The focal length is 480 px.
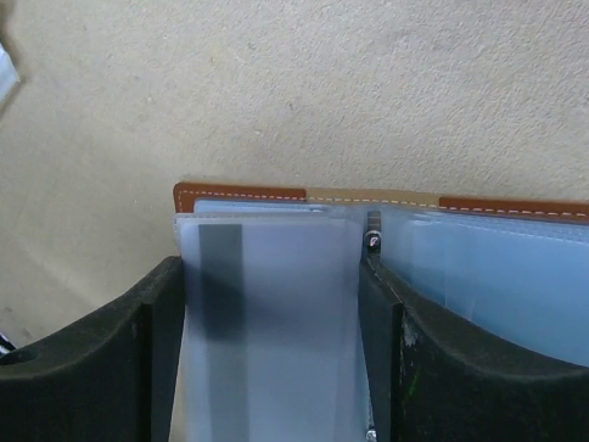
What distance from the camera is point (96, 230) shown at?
219 mm

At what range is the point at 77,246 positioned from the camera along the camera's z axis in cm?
22.9

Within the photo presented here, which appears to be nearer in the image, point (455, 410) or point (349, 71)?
point (455, 410)

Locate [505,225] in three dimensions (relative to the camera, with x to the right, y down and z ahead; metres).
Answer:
(0.057, 0.001, 0.131)

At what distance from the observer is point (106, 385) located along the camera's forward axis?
0.07 m

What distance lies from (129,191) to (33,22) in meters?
0.09

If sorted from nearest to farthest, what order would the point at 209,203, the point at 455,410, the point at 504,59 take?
the point at 455,410 → the point at 504,59 → the point at 209,203

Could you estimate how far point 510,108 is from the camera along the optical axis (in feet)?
0.42

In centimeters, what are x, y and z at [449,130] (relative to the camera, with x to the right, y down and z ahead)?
(4.4, -2.5, 13.6)

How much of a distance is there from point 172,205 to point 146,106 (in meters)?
0.04

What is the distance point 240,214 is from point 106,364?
0.07 meters

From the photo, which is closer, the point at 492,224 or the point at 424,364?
the point at 424,364

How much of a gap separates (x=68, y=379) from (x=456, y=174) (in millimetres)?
113

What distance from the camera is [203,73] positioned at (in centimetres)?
17.0

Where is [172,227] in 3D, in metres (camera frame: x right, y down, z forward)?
(-0.050, 0.002, 0.195)

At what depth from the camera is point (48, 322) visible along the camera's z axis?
25.8cm

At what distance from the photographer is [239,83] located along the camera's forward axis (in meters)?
0.16

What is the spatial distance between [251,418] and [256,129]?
0.10 metres

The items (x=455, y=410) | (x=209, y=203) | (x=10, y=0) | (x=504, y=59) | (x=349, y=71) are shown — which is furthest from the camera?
(x=10, y=0)

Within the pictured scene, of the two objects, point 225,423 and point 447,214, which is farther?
point 225,423

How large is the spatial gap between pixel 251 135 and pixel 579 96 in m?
0.10

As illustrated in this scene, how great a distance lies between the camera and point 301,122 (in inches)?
6.17

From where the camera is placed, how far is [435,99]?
135 mm
